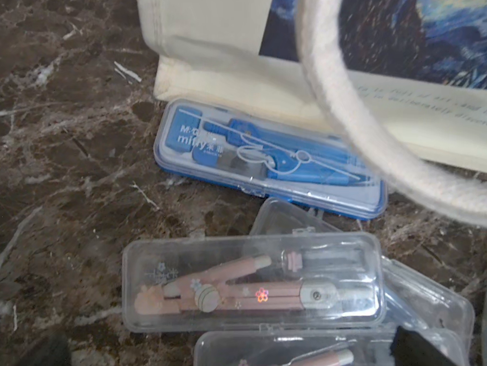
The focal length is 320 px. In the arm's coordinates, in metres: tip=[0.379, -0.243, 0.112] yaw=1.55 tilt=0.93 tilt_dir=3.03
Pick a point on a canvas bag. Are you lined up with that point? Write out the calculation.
Canvas bag: at (450, 22)
Where the gripper would land if it went straight down: (212, 344)
Offset right in the picture ≈ 0.106 m
Offset up in the picture ≈ 0.131 m
Picture right, in the arm's axes = (cos(yaw), sin(yaw)) = (cos(1.55), sin(1.55)) = (0.021, 1.000)
Picture up, in the arm's axes = (-sin(yaw), cos(yaw)) = (-1.000, 0.021)
Move = offset right × picture right + offset up × picture up = 0.106 × (0.021, 1.000) + 0.131 × (-1.000, 0.021) = (-0.129, 0.109) m
Target = tip + move = (0.379, -0.243) + (-0.129, 0.109) = (0.250, -0.134) m
Distance to move = √((-0.129)² + 0.109²) = 0.169 m
Lined up (within 0.02 m)? 0.169 ≥ 0.02, so no
